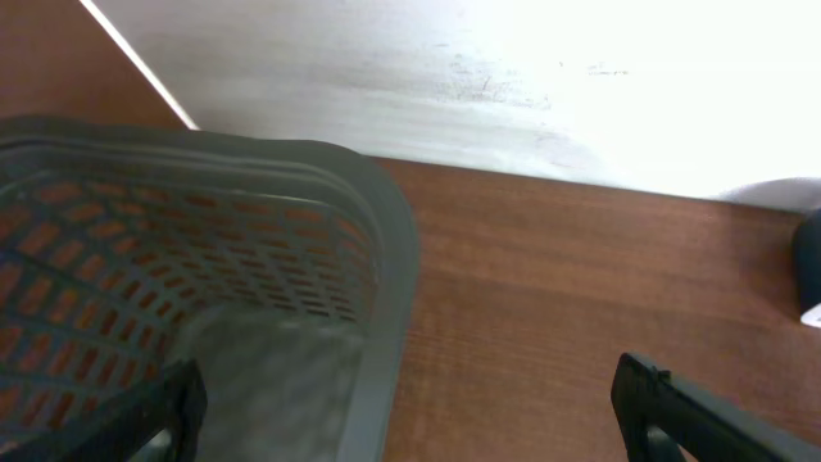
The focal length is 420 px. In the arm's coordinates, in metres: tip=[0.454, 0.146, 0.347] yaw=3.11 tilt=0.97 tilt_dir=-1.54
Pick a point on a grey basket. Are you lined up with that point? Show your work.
Grey basket: at (212, 248)
Spot straight below the gripper: (439, 444)
Gap right in the picture ≈ -0.174 m
Gap up in the picture ≈ 0.131 m
Picture right, in the arm's axes = (cos(yaw), sin(yaw)) = (cos(3.11), sin(3.11)) = (-1.000, 0.032)
Picture up, in the arm's axes = (-sin(yaw), cos(yaw)) = (-0.032, -1.000)
Move = gap right × picture right + gap up × picture up = -0.174 × (-1.000, 0.032) + 0.131 × (-0.032, -1.000) = (0.170, -0.137) m
New position = tip + move = (0.454, 0.146) + (0.170, -0.137) = (0.624, 0.009) m
Length of the move = √(0.170² + (-0.137)²) = 0.218 m
Lined up (within 0.02 m)? 0.218 ≥ 0.02, so no
